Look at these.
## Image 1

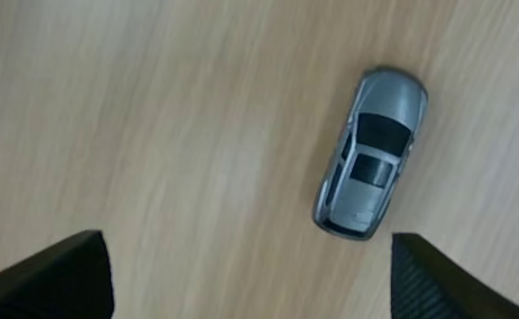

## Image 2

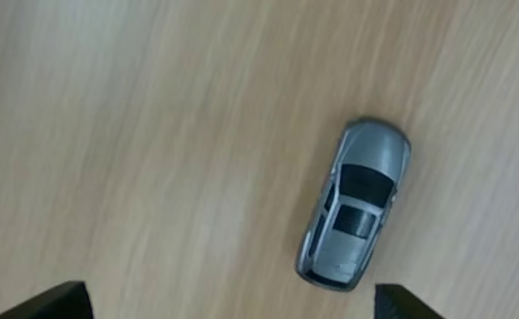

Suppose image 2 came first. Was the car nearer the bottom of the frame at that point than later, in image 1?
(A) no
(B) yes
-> B
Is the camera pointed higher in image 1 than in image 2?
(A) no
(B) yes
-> A
